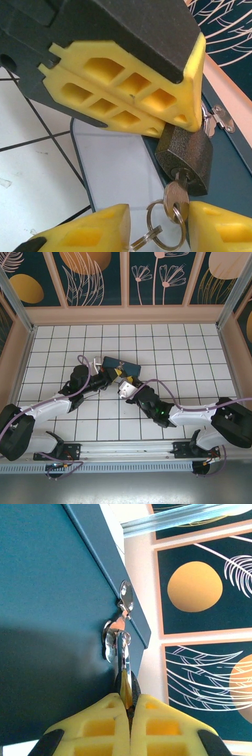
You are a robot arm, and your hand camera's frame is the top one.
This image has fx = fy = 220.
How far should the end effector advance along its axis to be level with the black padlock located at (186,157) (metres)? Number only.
0.009
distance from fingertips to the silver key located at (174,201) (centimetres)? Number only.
1.2
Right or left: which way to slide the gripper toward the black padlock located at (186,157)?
right
